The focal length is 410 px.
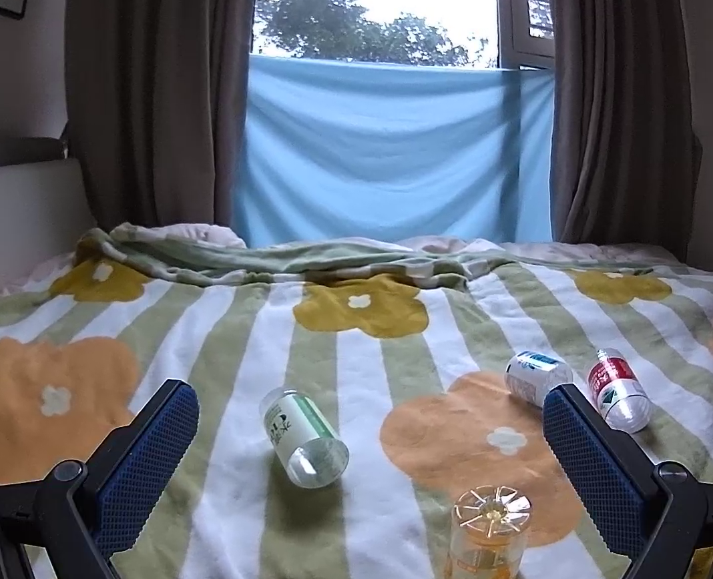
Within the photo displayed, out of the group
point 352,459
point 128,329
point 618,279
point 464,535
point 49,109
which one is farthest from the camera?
point 49,109

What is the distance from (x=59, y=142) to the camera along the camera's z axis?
1040 mm

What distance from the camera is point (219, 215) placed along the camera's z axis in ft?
4.22

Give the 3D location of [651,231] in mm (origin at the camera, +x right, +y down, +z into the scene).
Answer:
(1163, -220, 1314)

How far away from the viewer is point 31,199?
0.87m

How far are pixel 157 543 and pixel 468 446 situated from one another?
356mm

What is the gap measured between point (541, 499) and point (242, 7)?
54.75 inches

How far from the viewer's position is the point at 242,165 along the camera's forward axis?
130.2 cm

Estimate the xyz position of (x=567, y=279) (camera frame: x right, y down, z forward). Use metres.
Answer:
(0.474, -0.019, 0.847)

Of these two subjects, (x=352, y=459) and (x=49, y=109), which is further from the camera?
(x=49, y=109)

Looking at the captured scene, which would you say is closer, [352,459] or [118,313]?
[352,459]

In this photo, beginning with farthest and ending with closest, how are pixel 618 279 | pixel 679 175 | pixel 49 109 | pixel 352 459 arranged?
pixel 679 175, pixel 49 109, pixel 618 279, pixel 352 459

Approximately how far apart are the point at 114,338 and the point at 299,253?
482mm

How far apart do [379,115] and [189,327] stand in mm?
958

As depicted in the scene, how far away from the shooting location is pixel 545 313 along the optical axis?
75.5 cm

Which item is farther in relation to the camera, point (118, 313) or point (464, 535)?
point (118, 313)

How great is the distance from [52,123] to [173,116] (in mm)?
496

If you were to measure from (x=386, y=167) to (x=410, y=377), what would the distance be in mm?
921

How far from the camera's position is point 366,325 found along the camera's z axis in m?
0.77

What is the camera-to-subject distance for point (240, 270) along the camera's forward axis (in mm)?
916

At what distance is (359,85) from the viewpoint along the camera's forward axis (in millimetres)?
1258

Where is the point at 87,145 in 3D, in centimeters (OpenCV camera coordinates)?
(-92.0, -47.9, 112.7)

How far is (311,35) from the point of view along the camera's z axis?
120.7 centimetres
